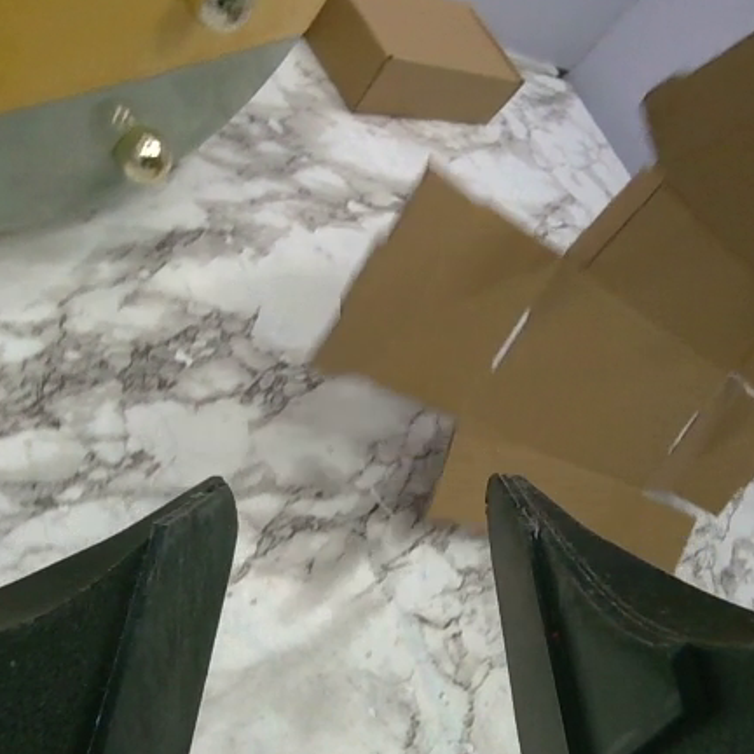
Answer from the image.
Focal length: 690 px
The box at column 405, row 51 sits 44.1 cm from the gripper's fingertips.
